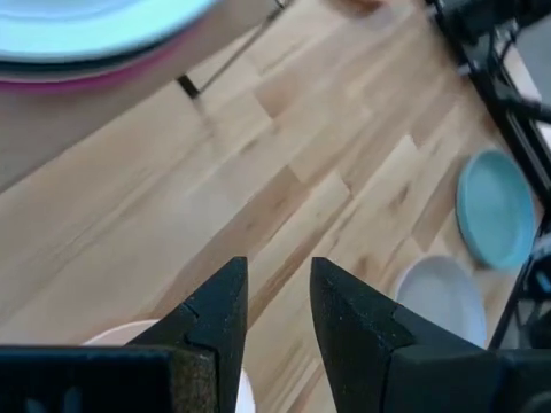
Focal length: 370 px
I want to know how far pixel (175, 107) is from the camera. (Unit: centimetres) Number only.
=> 34.1
I want to know how far pixel (127, 288) is from the camera. (Unit: centimetres) Number only.
=> 29.6
I want to know how far pixel (299, 87) is from the camera. (Unit: centimetres) Number only.
=> 42.7
